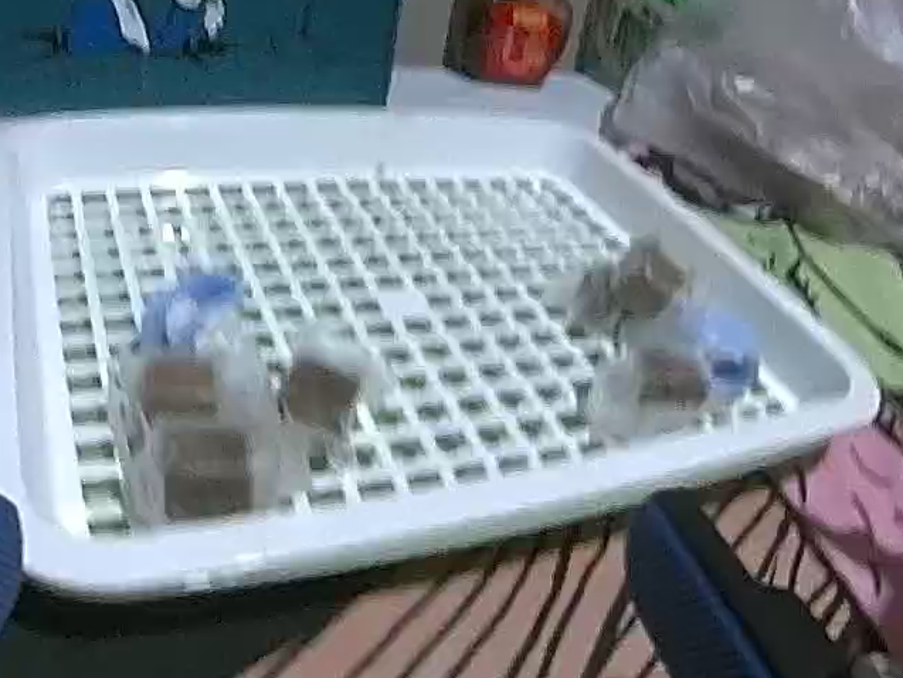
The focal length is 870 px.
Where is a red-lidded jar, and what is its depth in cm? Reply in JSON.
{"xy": [512, 13], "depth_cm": 60.2}
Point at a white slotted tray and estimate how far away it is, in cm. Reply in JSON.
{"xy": [424, 230], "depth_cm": 39.4}
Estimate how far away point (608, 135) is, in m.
0.56
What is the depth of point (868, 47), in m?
0.43
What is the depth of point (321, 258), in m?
0.36
